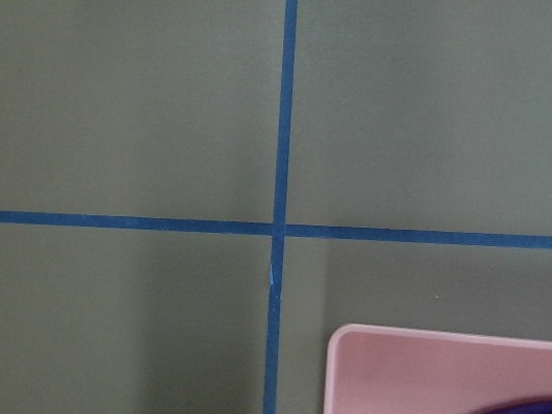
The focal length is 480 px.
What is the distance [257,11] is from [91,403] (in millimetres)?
357

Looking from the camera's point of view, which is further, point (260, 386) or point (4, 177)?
point (4, 177)

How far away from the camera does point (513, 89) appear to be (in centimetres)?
40.0

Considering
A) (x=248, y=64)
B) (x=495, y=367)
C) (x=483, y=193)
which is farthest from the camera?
(x=248, y=64)

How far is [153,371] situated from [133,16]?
12.00 inches

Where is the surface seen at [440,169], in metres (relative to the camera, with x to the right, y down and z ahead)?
(0.138, -0.031, 0.394)

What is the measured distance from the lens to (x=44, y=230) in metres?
0.405

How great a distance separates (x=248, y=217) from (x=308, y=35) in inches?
6.61

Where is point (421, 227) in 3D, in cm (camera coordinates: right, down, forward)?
(12.0, 1.7, 38.9)

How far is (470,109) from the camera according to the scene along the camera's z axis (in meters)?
0.400

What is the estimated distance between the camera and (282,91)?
1.345ft

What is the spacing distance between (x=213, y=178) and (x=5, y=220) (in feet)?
0.588

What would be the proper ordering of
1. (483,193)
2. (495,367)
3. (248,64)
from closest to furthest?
(495,367) → (483,193) → (248,64)

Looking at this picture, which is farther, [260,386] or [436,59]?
[436,59]

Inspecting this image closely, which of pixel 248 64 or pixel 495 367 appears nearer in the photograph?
pixel 495 367

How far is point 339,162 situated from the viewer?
0.399 metres

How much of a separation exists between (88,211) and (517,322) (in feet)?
1.195

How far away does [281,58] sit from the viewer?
41.4 cm

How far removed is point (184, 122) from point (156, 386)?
0.220 metres

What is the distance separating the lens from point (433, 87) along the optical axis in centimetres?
40.4

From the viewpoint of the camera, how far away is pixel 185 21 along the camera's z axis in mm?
423

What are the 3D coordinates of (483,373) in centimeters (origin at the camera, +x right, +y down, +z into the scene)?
(16.3, 13.0, 36.5)

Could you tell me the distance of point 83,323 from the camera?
39.3 cm
